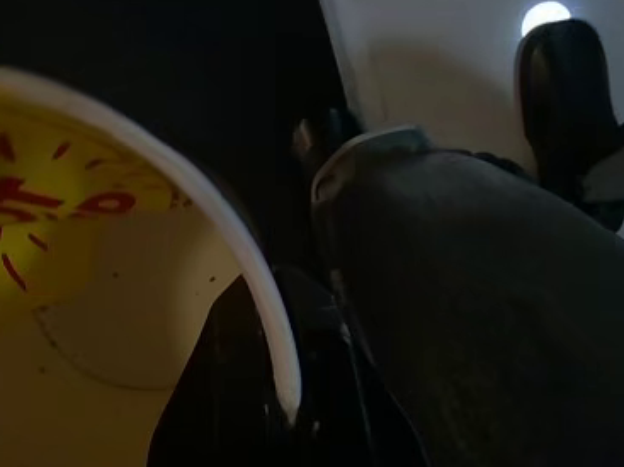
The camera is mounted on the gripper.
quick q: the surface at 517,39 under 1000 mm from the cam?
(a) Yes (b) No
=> a
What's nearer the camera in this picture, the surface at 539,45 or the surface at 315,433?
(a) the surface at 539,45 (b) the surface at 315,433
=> b
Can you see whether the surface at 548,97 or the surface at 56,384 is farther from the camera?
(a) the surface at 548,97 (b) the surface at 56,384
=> a
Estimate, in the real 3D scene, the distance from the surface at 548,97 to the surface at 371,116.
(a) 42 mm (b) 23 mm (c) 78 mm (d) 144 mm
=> d
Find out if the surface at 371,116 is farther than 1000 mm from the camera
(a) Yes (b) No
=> b
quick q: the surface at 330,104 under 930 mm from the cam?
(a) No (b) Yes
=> b
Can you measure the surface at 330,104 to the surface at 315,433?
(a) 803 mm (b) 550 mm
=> b
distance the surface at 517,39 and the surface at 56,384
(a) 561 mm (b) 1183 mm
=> a
